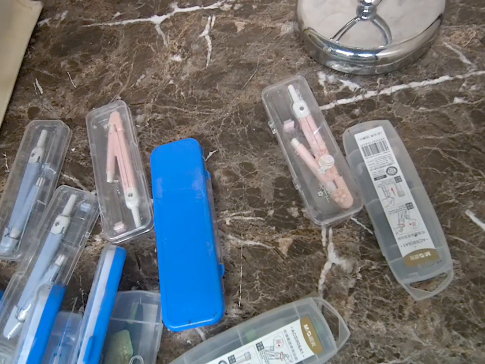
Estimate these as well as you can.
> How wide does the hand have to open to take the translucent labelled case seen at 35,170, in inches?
Around 1.9 in across.
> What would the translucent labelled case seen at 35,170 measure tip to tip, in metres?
around 0.139 m
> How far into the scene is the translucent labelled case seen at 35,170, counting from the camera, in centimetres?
It's about 29.9 cm away.
